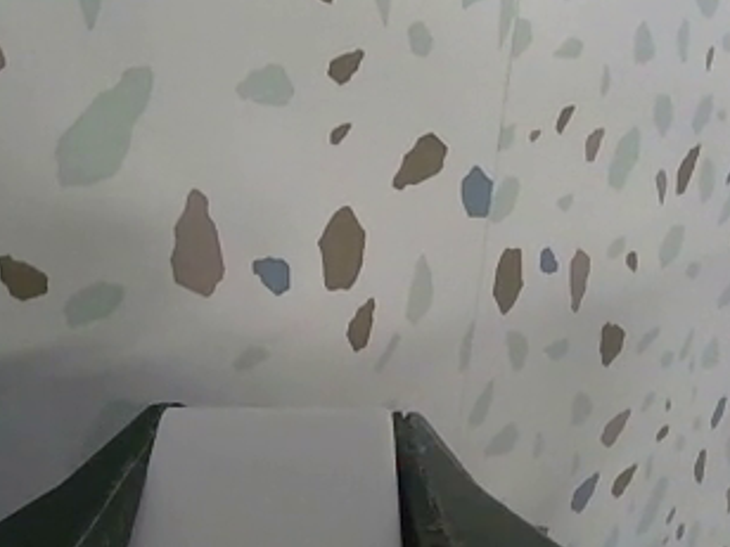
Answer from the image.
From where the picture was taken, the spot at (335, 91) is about 190 millimetres away.
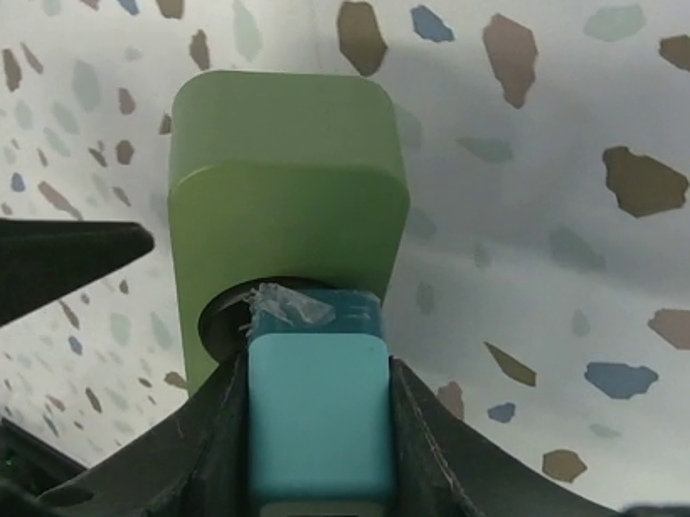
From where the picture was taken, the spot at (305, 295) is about 132 millimetres away.
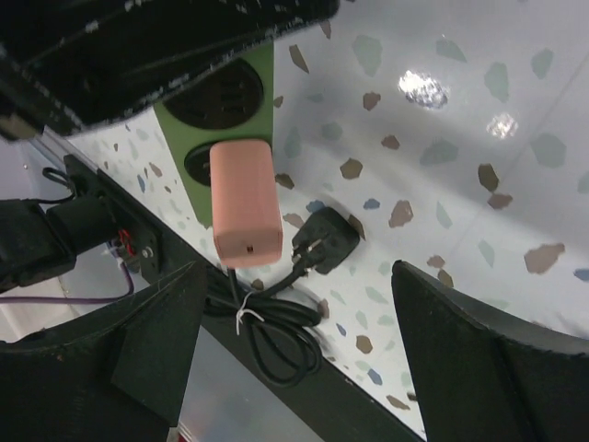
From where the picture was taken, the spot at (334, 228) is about 226 millimetres away.
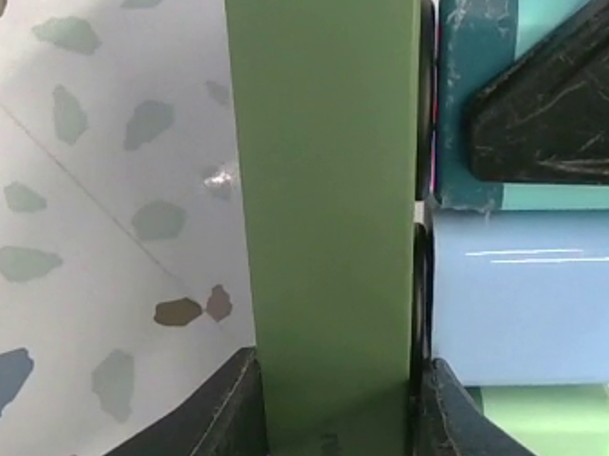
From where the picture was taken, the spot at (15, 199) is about 183 millimetres away.
